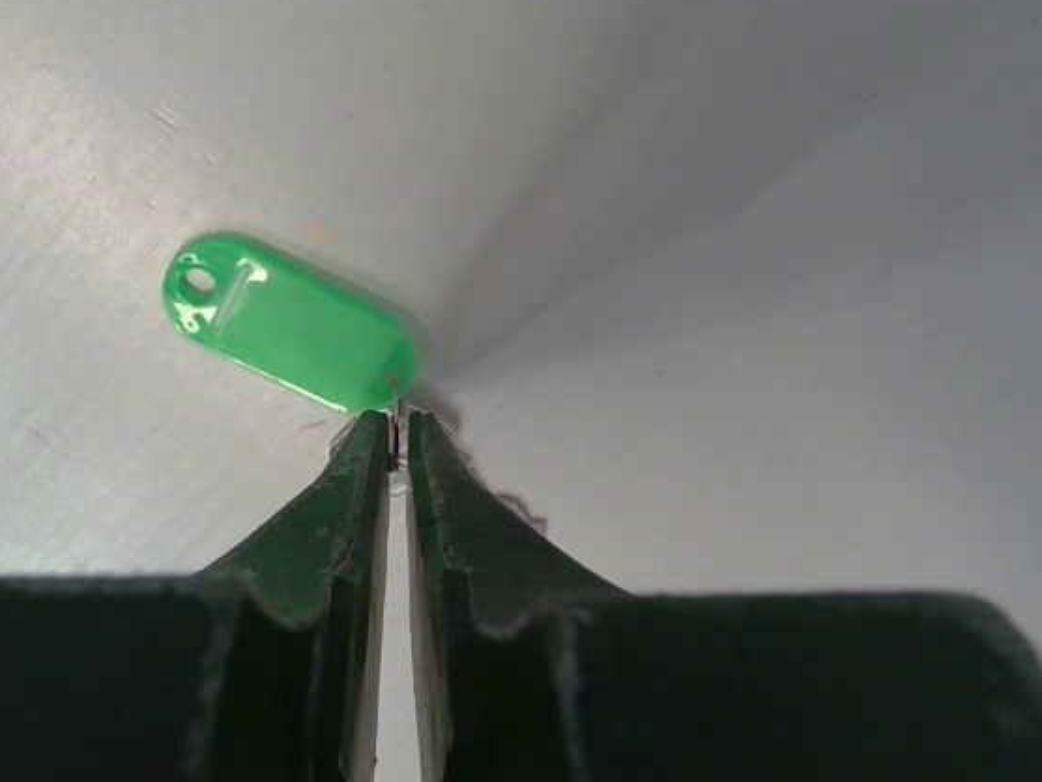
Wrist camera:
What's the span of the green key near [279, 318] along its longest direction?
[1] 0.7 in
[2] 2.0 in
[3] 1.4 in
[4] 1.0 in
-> 2
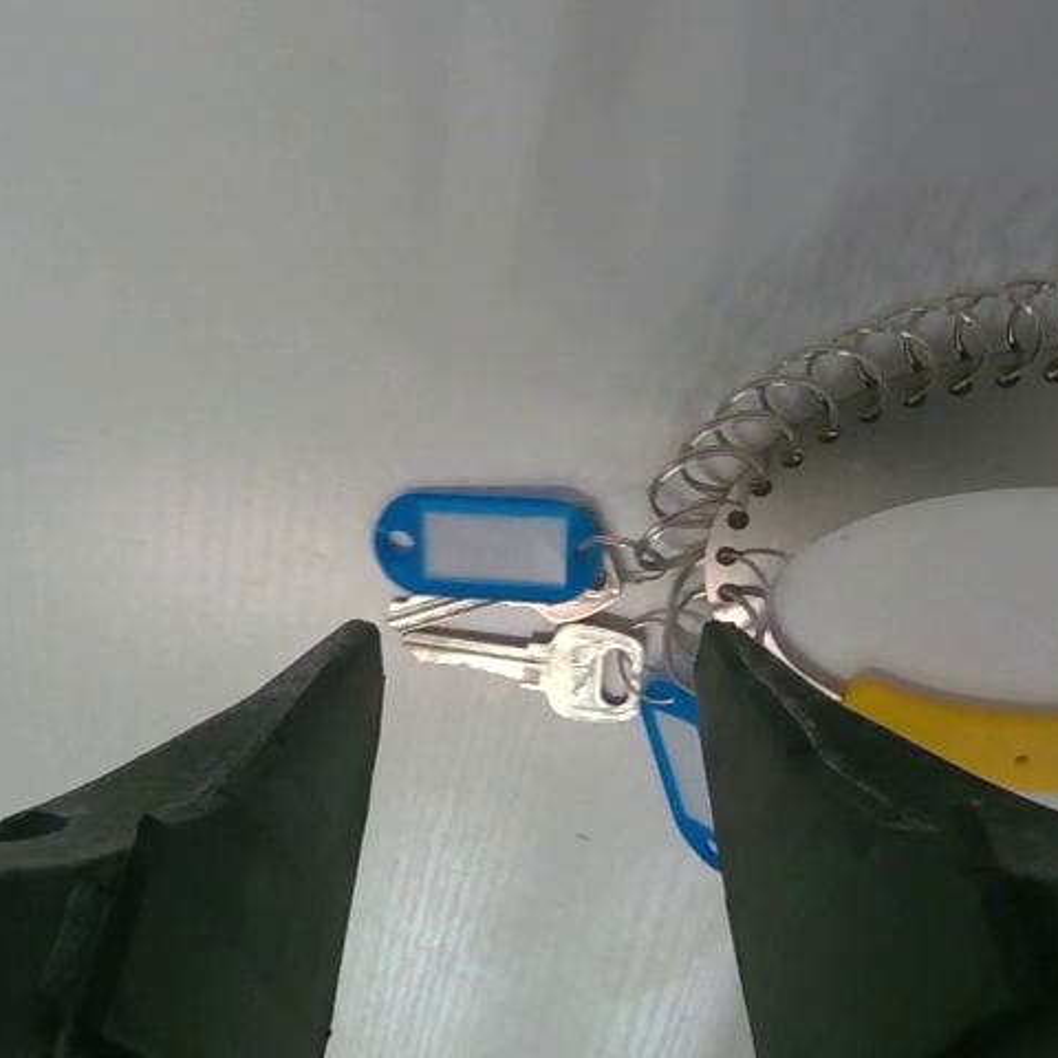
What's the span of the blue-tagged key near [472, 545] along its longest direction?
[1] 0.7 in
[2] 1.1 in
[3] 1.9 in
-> 3
